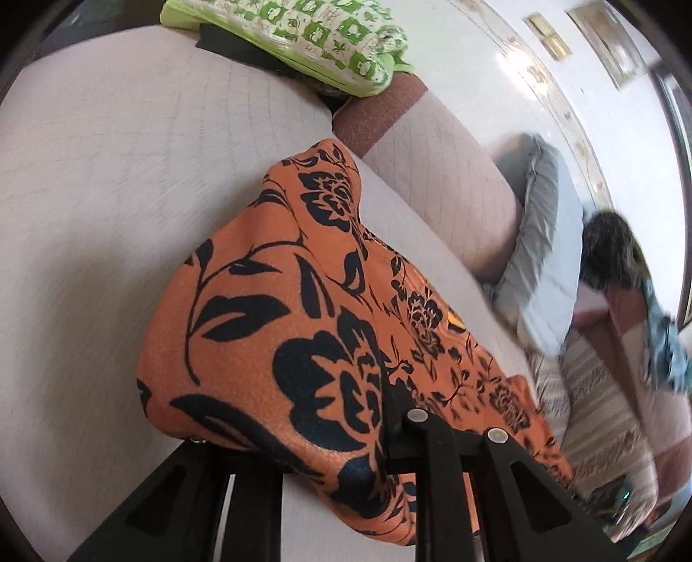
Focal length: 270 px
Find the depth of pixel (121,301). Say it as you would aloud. Ten centimetres
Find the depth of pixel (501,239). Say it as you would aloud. Fifty-six centimetres
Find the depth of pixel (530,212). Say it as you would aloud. Fifty-three centimetres
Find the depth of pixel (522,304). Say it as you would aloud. Fifty-four centimetres
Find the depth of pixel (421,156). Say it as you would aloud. Forty-seven centimetres
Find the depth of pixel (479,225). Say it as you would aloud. Fifty-five centimetres
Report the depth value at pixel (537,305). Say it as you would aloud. Fifty-two centimetres
